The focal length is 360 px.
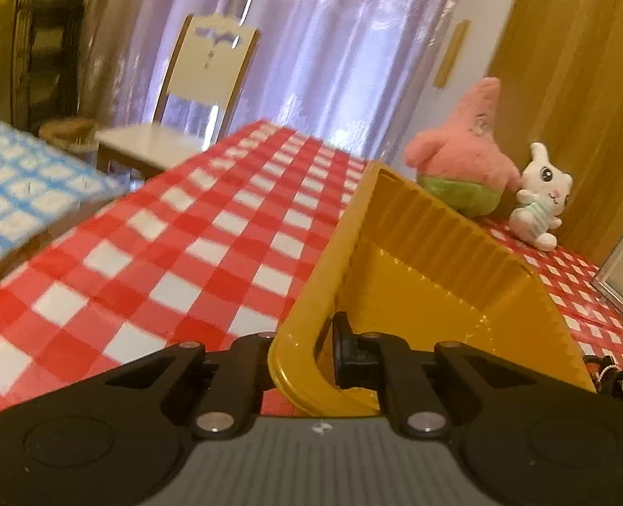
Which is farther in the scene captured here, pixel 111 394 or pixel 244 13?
pixel 244 13

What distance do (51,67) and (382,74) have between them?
1740 mm

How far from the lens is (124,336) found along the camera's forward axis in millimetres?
177

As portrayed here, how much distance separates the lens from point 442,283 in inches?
12.83

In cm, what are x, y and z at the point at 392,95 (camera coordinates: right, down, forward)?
(32.9, -64.5, 135.5)

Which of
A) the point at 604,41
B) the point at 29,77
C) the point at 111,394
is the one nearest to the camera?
the point at 111,394

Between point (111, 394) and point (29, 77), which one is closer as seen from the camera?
point (111, 394)

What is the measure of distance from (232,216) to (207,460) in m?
0.29

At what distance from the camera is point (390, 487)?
45 millimetres

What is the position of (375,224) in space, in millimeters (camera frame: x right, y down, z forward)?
(58, -26, 323)

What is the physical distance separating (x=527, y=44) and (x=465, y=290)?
20.51 inches

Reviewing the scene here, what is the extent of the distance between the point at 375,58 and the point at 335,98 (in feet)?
0.79

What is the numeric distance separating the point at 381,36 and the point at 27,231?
1381 mm

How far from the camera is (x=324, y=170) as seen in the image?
0.52 metres

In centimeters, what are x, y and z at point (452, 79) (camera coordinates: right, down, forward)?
(37.1, -45.5, 82.0)

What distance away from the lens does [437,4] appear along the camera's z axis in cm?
113.8

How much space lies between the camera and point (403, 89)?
1.33 meters

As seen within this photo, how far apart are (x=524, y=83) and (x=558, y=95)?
8.2 centimetres

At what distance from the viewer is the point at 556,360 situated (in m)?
0.20

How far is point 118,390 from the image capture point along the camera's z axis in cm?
6.5

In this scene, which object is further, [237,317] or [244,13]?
[244,13]

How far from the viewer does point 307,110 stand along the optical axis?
4.729 feet

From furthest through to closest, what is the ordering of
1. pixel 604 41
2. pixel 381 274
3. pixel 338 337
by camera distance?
pixel 604 41
pixel 381 274
pixel 338 337
